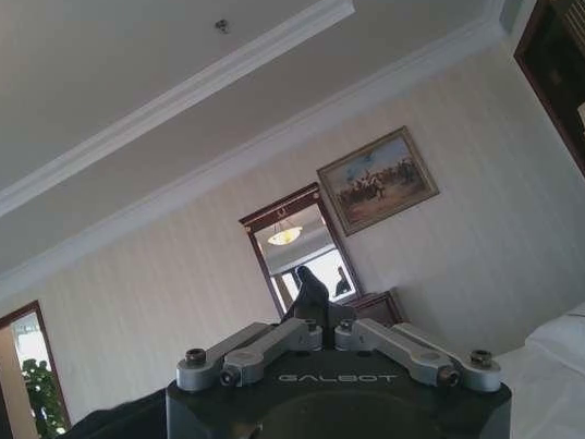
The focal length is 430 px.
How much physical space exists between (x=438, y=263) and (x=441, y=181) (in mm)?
627

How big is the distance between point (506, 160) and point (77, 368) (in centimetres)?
412.5

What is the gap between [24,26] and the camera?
1950 millimetres

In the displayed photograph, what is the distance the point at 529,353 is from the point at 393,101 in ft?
8.594

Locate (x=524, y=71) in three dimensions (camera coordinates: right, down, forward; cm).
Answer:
(170.9, -109.3, 307.6)

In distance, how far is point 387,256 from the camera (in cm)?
331.8

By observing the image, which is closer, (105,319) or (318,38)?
(318,38)

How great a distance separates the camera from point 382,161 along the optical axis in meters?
3.394

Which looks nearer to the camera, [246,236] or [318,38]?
[318,38]

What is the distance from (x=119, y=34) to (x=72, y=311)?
114.31 inches

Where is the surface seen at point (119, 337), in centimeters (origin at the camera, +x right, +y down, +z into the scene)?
(-157.7, 107.4, 392.3)

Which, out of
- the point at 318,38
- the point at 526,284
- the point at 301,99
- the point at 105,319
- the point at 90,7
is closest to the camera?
the point at 90,7

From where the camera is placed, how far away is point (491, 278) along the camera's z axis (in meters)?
3.080

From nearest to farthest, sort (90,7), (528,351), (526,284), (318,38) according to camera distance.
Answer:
(528,351)
(90,7)
(318,38)
(526,284)

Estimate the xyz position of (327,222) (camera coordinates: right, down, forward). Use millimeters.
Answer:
(283, 26, 3452)

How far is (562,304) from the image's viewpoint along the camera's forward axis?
2.923 m

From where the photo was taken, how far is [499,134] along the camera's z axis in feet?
10.372

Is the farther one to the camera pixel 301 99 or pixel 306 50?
pixel 301 99

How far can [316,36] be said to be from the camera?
105.62 inches

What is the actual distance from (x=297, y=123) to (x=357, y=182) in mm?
728

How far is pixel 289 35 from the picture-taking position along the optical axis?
8.736 ft

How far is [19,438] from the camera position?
14.184 feet

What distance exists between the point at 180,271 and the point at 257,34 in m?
2.151
